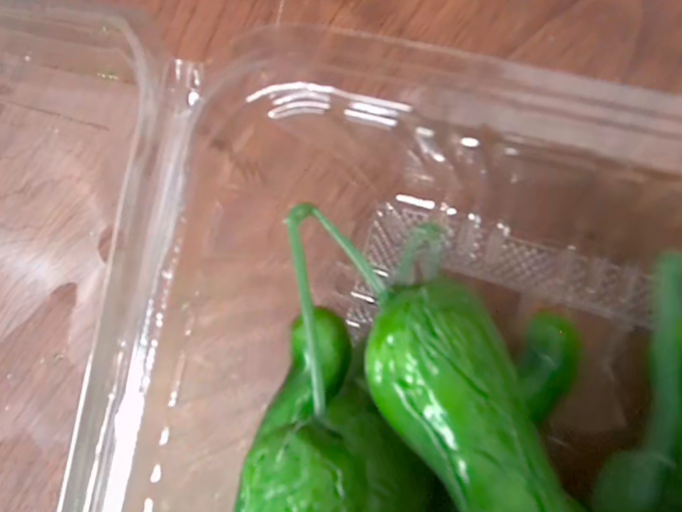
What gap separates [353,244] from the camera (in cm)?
14.7

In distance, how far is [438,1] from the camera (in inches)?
5.54

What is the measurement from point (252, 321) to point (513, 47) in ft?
0.257

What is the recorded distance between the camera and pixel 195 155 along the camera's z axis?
158 millimetres

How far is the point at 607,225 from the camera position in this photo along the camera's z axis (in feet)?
0.435

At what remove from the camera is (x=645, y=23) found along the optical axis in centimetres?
13.0

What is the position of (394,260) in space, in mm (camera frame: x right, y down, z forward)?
(11, 1, 144)

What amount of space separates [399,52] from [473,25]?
0.63 inches

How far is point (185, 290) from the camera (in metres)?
0.159

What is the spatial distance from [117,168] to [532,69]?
0.099 meters

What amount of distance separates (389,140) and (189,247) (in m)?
0.053

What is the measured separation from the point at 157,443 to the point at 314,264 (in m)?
0.057

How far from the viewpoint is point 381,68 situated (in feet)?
0.474

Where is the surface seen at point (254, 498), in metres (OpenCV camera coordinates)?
(-0.012, 0.031, 0.095)

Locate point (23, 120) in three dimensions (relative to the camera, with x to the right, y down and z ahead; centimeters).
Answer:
(-8.3, -3.3, 17.2)

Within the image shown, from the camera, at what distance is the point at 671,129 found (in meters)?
0.129

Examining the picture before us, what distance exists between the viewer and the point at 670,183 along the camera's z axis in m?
0.129
